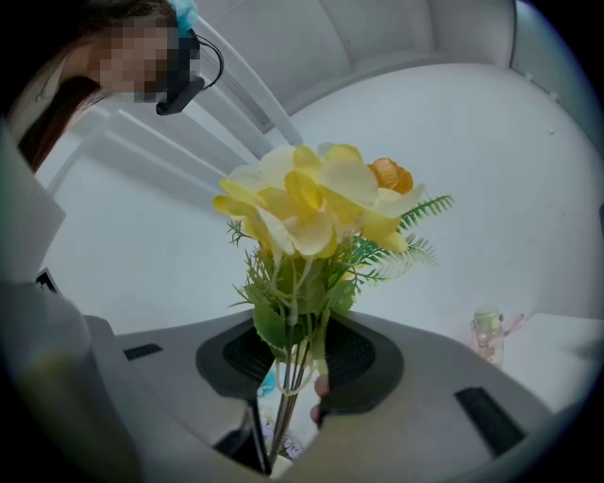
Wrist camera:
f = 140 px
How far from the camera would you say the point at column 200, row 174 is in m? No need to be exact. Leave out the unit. 0.69
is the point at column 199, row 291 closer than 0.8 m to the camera yes
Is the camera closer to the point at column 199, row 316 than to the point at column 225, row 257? yes
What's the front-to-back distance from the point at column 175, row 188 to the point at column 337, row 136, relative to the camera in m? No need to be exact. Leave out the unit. 0.18
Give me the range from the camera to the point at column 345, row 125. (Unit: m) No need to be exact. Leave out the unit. 0.71
